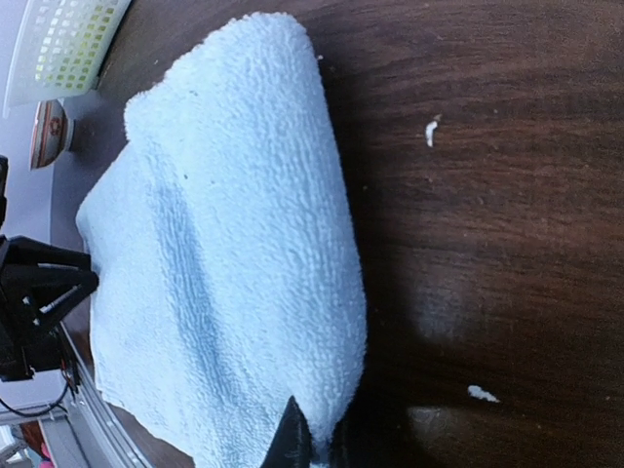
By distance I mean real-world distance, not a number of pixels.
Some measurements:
<question>Now find how far the spot at (373, 19) is from the spot at (246, 405). Roughly is fine.</question>
<answer>My estimate is 13cm.</answer>
<question>The spot at (409, 177) — depth? Roughly is fine.</question>
<answer>Its depth is about 8cm.</answer>
<question>Checking: how far is the spot at (373, 19) from my camera right now? Roughly is fine.</question>
<answer>I'd estimate 9cm.</answer>
<question>What is the distance between the camera and the spot at (201, 245)? Roughly is fine.</question>
<answer>11cm from the camera.</answer>
